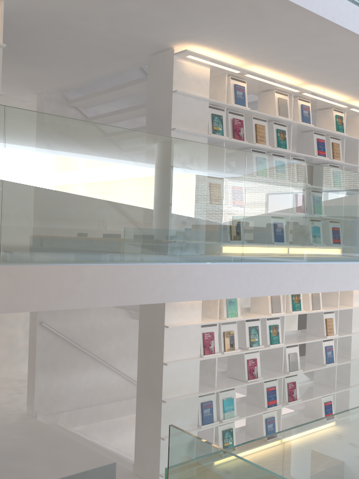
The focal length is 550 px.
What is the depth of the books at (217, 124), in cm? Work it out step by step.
Edges: (217, 114), (217, 134)
Physical span ~ 19.4 cm
Apparent span = 134 - 114 = 20 px
Distance = focal length * physical span / apparent span = 550 * 19.4 / 20 = 533.5 cm
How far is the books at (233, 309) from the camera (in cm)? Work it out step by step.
Edges: (231, 298), (232, 317)
Physical span ~ 18.9 cm
Apparent span = sqrt((232 - 231)**2 + (317 - 298)**2) = 19 px
Distance = focal length * physical span / apparent span = 550 * 18.9 / 19 = 547.1 cm
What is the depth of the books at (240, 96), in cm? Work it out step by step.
Edges: (239, 84), (240, 105)
Physical span ~ 20.4 cm
Apparent span = sqrt((240 - 239)**2 + (105 - 84)**2) = 21 px
Distance = focal length * physical span / apparent span = 550 * 20.4 / 21 = 534.3 cm
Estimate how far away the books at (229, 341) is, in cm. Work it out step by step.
Edges: (228, 330), (230, 351)
Physical span ~ 20.1 cm
Apparent span = sqrt((230 - 228)**2 + (351 - 330)**2) = 21 px
Distance = focal length * physical span / apparent span = 550 * 20.1 / 21 = 526.4 cm
